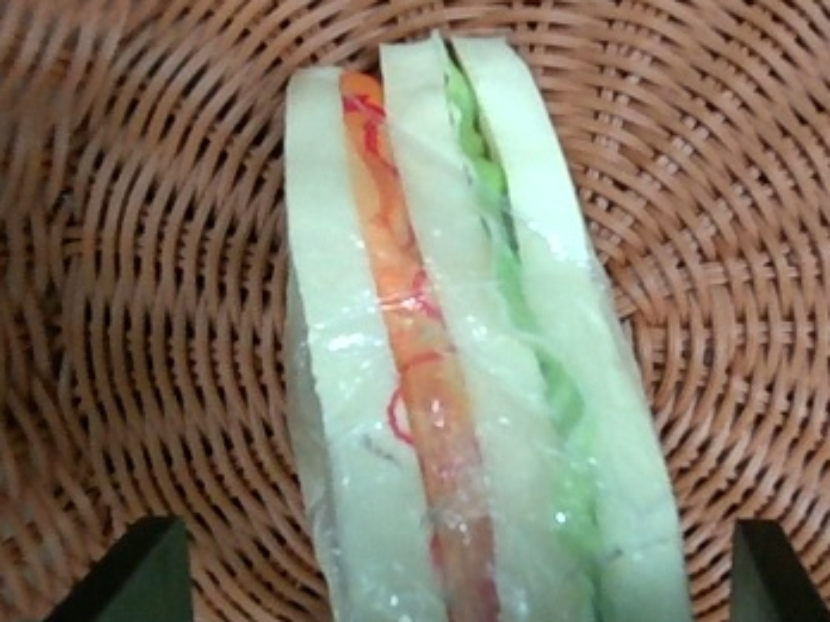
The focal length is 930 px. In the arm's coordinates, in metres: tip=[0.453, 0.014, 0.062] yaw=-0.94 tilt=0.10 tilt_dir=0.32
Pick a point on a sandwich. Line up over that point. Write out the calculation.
Sandwich: at (468, 470)
Going straight down, the gripper lands at: (467, 537)
Gap right in the image ~ 0.002 m
Gap up in the image ~ 0.022 m
Image right, in the arm's axes = (cos(yaw), sin(yaw)) = (cos(-0.94), sin(-0.94)) = (0.590, -0.808)
Image up, in the arm's axes = (-sin(yaw), cos(yaw)) = (0.808, 0.590)
Move = gap right * image right + gap up * image up = 0.002 * (0.590, -0.808) + 0.022 * (0.808, 0.590) = (0.019, 0.011) m
Target = tip + move = (0.453, 0.014) + (0.019, 0.011) = (0.472, 0.025) m
Length of the move = sqrt(0.019**2 + 0.011**2) = 0.022 m
Lined up before the move (within 0.02 m)? 0.022 >= 0.02, so no
